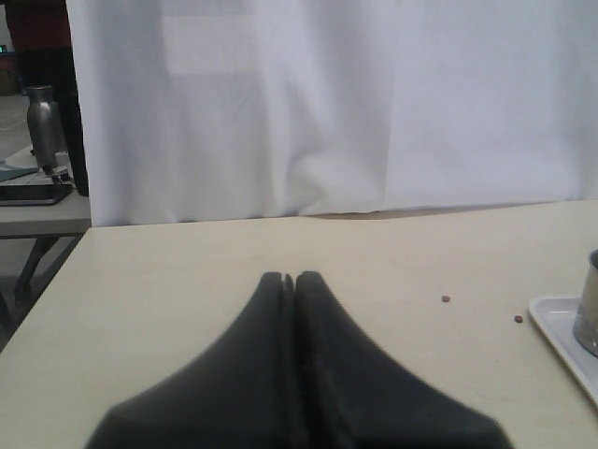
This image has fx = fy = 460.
Where in the image can you see a bottle? Not visible? Then just say "absent".
(42, 126)
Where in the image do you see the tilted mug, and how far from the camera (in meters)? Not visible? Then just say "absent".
absent
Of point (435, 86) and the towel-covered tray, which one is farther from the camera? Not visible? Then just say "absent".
absent
which one is more distant point (136, 260) or the tray at (561, 327)
Not visible? Then just say "absent".
Point (136, 260).
